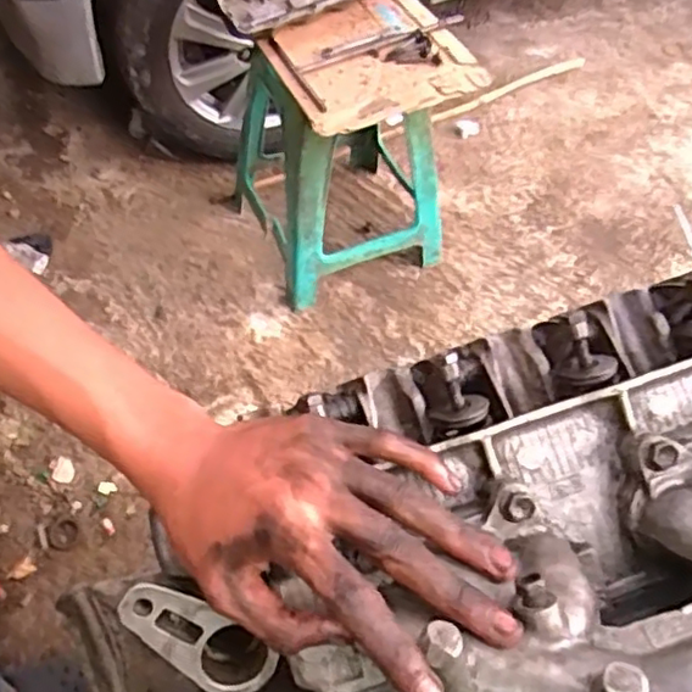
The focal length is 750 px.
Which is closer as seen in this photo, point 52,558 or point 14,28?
point 52,558

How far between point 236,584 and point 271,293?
1.16 metres

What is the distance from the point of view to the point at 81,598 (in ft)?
1.95

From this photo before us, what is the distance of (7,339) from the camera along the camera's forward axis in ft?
1.10

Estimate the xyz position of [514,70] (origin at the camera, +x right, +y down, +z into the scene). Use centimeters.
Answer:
(40.2, -66.8, 180.8)

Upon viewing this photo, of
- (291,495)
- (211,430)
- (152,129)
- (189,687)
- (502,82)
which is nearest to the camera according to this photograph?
(291,495)

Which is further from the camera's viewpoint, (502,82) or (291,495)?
(502,82)

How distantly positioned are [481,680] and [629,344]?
0.21m

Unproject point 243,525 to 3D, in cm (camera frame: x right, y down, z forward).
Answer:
(-4.5, 7.7, 32.8)

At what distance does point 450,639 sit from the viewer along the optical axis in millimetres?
292

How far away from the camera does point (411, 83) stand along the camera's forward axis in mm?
1103

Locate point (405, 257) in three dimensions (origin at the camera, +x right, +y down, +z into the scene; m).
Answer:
(0.114, -0.179, 1.510)

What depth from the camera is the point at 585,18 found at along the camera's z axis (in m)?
1.91

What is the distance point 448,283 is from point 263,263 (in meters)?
0.37

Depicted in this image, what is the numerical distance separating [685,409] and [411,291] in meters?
1.09

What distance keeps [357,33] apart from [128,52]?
1.518 ft

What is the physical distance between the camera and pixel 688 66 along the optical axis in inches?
71.26

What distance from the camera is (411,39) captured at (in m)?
1.13

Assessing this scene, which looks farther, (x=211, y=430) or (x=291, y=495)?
(x=211, y=430)

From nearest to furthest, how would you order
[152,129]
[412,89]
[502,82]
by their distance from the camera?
[412,89] → [152,129] → [502,82]

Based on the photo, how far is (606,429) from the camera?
39.2 centimetres

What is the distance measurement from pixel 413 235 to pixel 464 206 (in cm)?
22.0

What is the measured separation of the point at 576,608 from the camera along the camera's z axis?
12.62 inches
